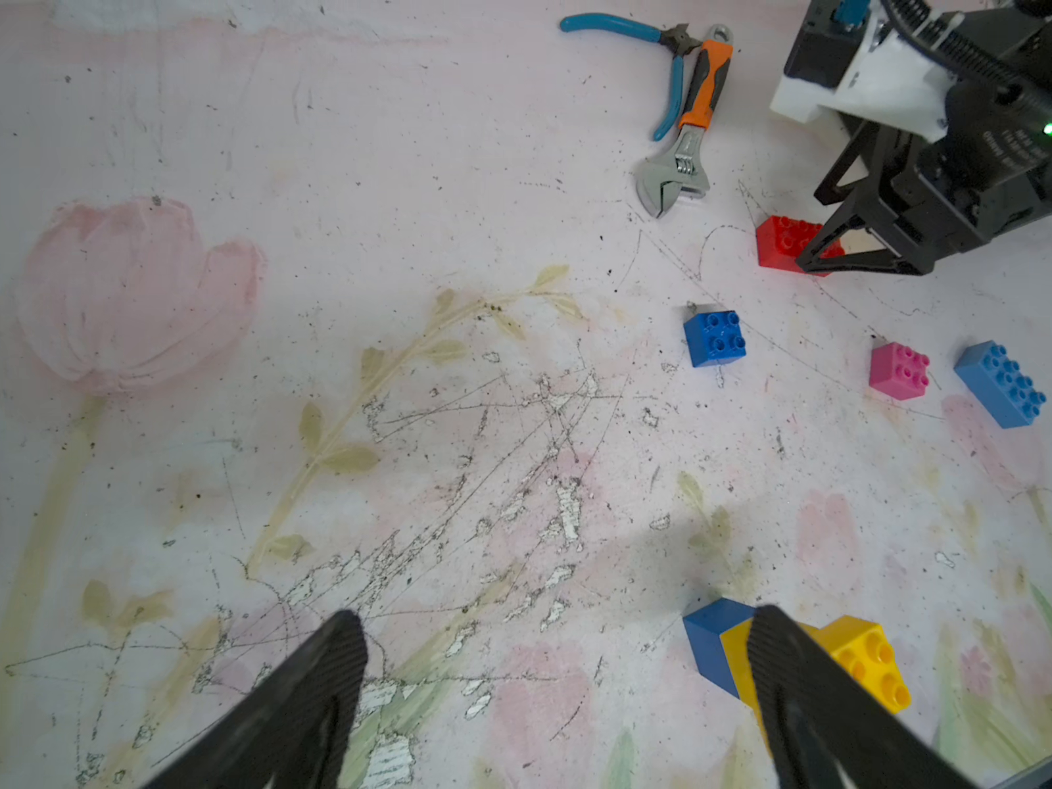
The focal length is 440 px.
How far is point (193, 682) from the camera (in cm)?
20.7
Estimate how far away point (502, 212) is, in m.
0.306
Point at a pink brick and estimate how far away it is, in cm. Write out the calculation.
Pixel: (897, 376)
Endpoints: (897, 398), (902, 345)
Size in pixels = sqrt((902 - 897)^2 + (398 - 345)^2) = 53 px
Physical size ≈ 3.9 cm
Distance from the camera = focal length * physical size / size in pixels = 440 * 3.9 / 53 = 32.4 cm
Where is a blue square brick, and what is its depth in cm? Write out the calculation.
Pixel: (713, 330)
Endpoints: (688, 343), (741, 333)
Size in pixels = sqrt((741 - 688)^2 + (343 - 333)^2) = 54 px
Physical size ≈ 3.7 cm
Distance from the camera = focal length * physical size / size in pixels = 440 * 3.7 / 54 = 30.1 cm
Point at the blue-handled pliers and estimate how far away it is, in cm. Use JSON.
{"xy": [673, 37], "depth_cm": 37.5}
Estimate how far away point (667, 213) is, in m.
0.341
